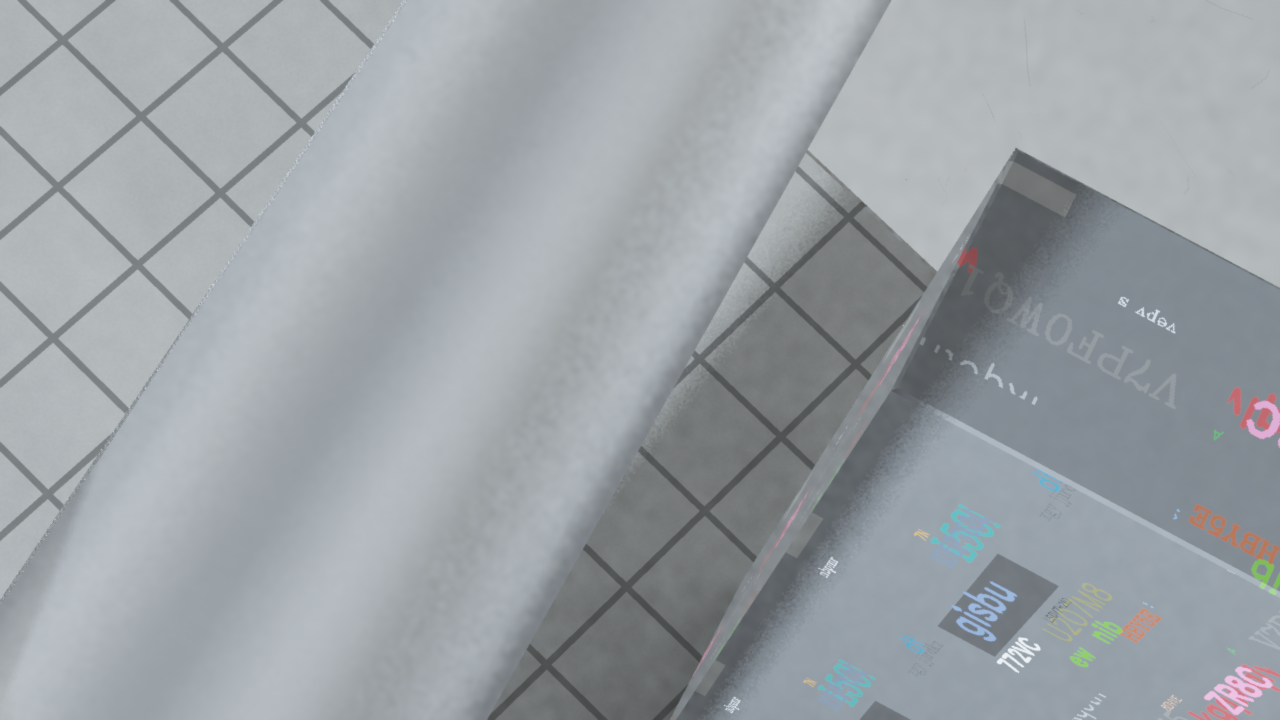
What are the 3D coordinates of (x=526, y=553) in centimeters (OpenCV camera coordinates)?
(-1.3, 2.2, 42.0)

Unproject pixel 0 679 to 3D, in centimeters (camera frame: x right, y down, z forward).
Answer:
(-6.8, 3.4, 39.1)

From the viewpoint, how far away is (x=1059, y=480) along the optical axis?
0.703 meters

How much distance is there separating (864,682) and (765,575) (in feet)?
0.109

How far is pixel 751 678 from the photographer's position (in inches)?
34.54

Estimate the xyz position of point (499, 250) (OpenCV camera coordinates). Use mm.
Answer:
(-16, -13, 425)

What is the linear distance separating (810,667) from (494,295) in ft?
1.447

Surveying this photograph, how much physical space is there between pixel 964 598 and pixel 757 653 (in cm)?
9.8

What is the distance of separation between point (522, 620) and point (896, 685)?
1.384 ft

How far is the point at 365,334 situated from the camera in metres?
0.415

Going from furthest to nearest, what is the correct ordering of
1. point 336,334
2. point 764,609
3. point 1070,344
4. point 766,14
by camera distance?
point 764,609, point 1070,344, point 766,14, point 336,334

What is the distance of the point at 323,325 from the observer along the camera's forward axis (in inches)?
16.40

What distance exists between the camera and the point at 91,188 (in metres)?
1.006

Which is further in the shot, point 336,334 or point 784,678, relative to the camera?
point 784,678

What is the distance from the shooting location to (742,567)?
99.8cm

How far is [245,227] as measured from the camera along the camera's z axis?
1.009m

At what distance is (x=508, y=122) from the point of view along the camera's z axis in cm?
43.5

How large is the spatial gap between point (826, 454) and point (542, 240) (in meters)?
0.444

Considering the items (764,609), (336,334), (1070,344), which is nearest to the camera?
(336,334)

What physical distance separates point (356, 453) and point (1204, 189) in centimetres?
102.3

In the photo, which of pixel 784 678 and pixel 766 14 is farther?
pixel 784 678

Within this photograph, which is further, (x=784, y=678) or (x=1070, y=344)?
(x=784, y=678)

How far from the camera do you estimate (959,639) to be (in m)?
0.795
